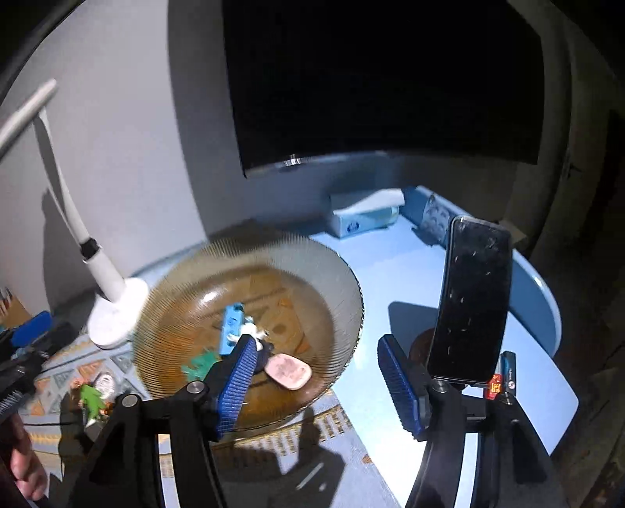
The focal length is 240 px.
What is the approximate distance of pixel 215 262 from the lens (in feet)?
1.116

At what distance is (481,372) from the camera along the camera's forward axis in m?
0.179

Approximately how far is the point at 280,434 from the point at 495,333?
23.9cm

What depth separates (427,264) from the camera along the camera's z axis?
38.9 cm

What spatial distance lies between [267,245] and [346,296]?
14.5 centimetres

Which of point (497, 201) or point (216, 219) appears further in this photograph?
point (497, 201)

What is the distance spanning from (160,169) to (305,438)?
1.433ft

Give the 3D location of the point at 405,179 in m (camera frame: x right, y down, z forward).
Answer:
(0.220, -0.237, 0.522)

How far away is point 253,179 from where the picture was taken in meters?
0.399

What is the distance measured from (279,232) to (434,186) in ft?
1.599

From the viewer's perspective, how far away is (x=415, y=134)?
1.076 feet

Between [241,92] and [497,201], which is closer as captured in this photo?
[241,92]

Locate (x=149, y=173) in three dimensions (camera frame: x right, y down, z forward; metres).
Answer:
(-0.278, -0.173, 0.306)

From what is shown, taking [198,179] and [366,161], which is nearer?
[198,179]

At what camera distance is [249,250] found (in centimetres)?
35.1

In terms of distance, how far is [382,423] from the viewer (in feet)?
0.689

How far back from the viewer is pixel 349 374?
0.258 m

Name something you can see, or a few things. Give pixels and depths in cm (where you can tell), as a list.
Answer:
- bowl (252, 310): 33.1 cm
- green toy (91, 399)
